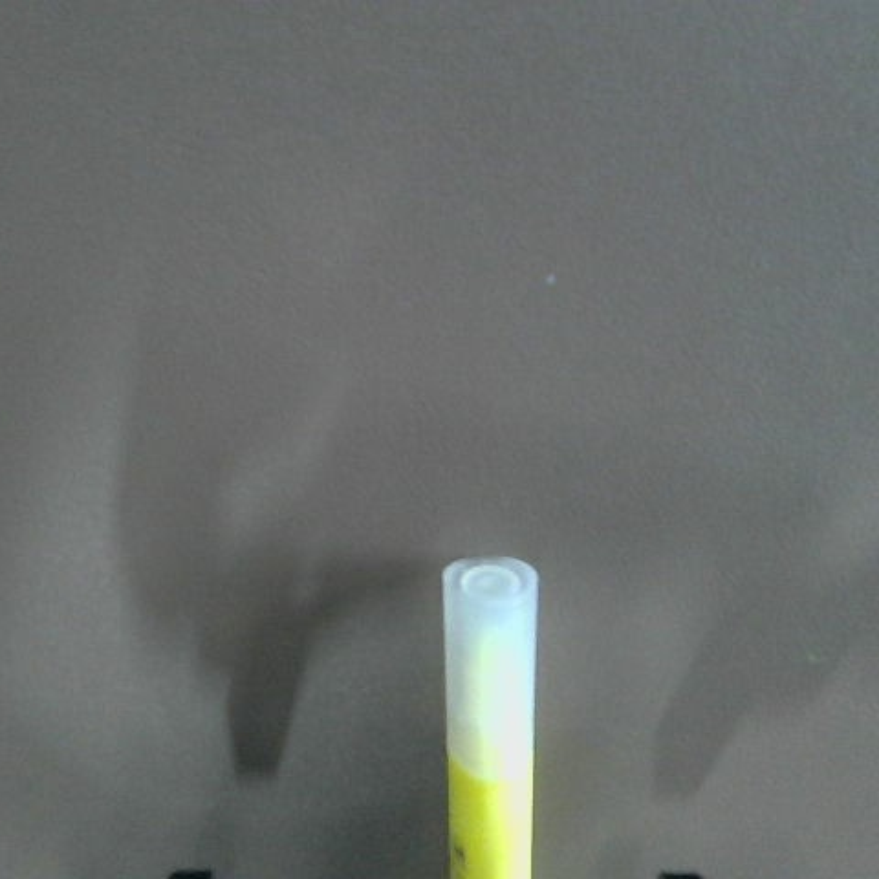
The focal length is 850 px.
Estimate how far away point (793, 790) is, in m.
0.159
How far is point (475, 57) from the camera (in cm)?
11.6
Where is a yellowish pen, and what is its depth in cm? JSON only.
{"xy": [491, 594], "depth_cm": 13.8}
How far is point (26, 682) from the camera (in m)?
0.158
